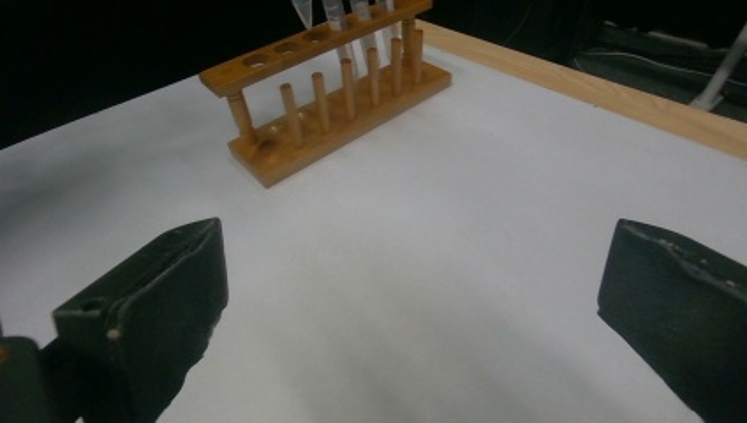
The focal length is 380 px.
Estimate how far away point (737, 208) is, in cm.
28.1
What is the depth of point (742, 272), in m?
0.064
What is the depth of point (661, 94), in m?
1.462
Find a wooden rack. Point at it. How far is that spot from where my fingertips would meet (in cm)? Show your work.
Where the fingertips would meet: pixel (403, 233), depth ≈ 11.2 cm
Wooden rack: pixel (279, 147), depth ≈ 34.6 cm
Ahead = object depth - fingertip depth = 34.6 - 11.2 = 23.4 cm
Right of the fingertips ≈ -9.3 cm
Down from the fingertips ≈ -6.4 cm
Straight-line distance = √(ahead² + right² + down²) = √(23.4² + (-9.3)² + (-6.4)²) = 26.0 cm
